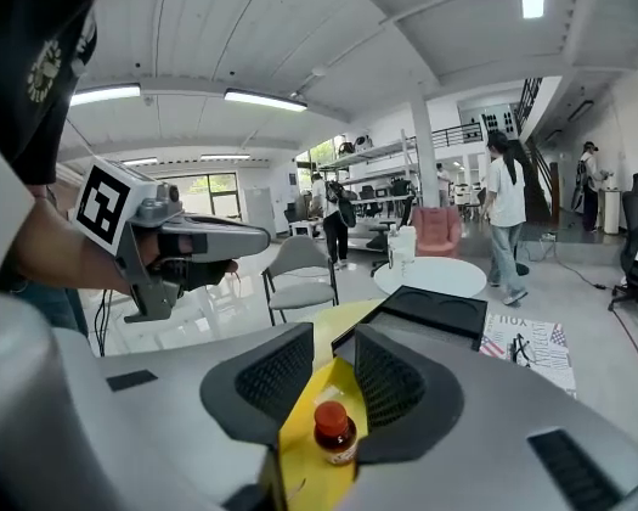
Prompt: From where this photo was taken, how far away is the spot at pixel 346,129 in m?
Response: 3.50 meters

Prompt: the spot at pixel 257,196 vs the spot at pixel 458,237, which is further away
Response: the spot at pixel 257,196

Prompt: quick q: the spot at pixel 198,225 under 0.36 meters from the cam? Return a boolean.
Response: true

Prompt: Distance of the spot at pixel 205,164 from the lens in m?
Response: 4.84 meters

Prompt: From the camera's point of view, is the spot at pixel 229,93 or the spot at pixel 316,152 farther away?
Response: the spot at pixel 316,152

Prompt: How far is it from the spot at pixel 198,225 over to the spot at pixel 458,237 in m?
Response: 2.30 meters

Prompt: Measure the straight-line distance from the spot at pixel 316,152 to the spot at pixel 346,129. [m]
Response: 2.01 meters

